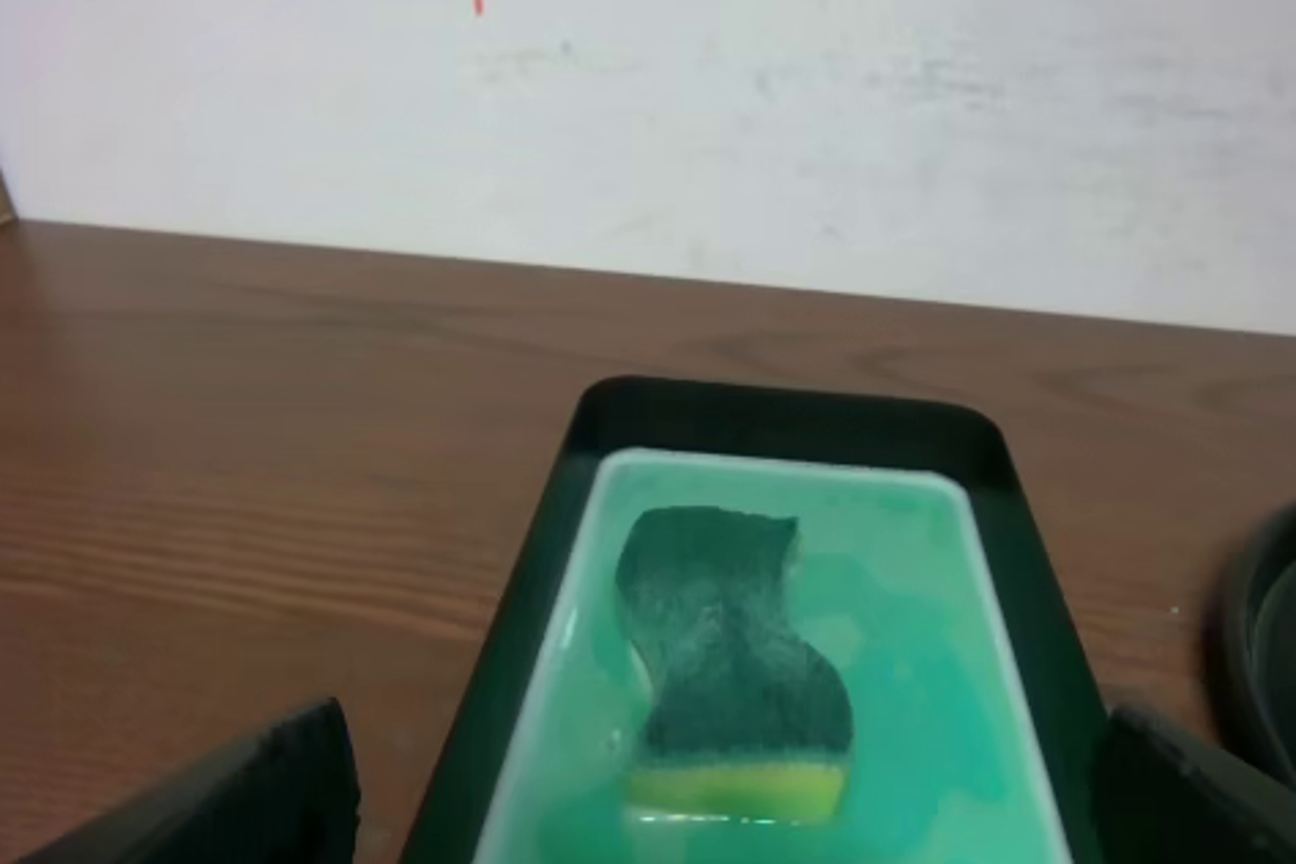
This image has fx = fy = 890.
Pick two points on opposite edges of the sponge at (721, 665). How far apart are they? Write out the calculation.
Physical size: about 5.9 cm
Edges: (645, 669), (826, 660)
Apparent size = sqrt((826 - 645)^2 + (669 - 660)^2) = 181 px
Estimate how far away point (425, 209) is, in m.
0.60
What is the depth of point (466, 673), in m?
0.31
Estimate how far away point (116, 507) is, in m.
0.37
